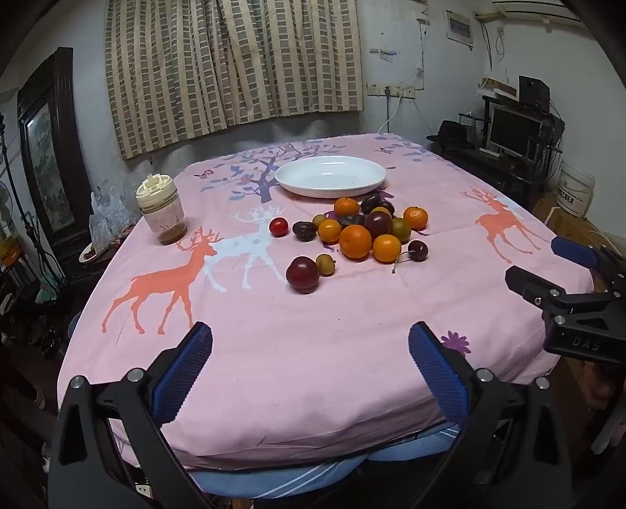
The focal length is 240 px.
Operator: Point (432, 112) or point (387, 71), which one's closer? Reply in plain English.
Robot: The nearer to the camera, of point (387, 71) and point (432, 112), is point (387, 71).
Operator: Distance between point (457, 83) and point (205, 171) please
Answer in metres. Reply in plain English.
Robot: The vector from point (457, 83) to point (205, 171) has a length of 1.733 m.
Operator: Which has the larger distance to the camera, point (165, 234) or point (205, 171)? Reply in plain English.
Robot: Of the two, point (165, 234) and point (205, 171), the farther is point (205, 171).
